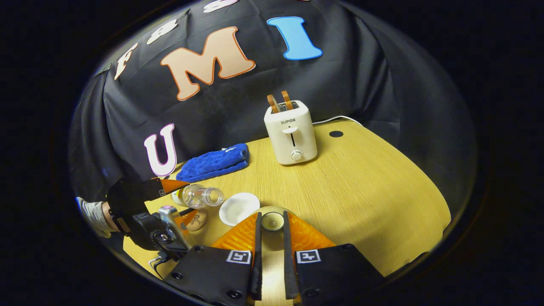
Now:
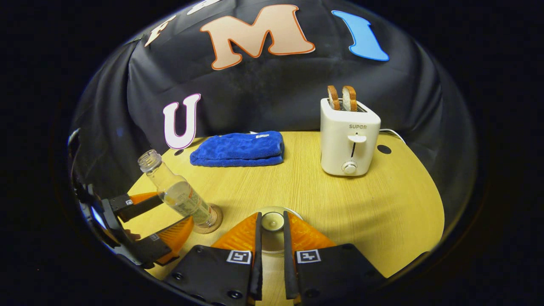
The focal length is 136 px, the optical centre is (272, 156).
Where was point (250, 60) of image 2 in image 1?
[206, 87]
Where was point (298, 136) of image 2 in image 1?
[260, 143]
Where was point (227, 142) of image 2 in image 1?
[203, 160]
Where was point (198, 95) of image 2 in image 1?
[171, 125]
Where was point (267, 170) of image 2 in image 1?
[236, 174]
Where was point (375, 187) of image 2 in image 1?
[328, 166]
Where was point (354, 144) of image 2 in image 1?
[291, 135]
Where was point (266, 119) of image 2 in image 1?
[232, 135]
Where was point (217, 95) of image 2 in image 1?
[187, 122]
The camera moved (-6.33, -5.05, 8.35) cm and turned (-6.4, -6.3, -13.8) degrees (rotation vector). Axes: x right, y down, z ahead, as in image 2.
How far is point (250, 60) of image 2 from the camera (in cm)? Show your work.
Same point in image 1: (206, 87)
Lens distortion: too large to triangulate
Depth by eye ≈ 37.4 cm
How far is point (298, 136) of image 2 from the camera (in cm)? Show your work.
Same point in image 1: (260, 143)
Lens distortion: small
Without the rotation = (260, 143) rotated by (6.4, 6.3, 13.8) degrees = (280, 127)
Parallax in x = 280 - 298 = -18 px
Pixels from centre = 280 - 272 = 8 px
Depth = (focal length · move right - pixels from centre · move ahead) / parallax = (136 · (-6.33) - 8 · 8.35) / (-18) = (-860.88 - 66.8) / (-18) = -927.68 / (-18) = 51.5 cm
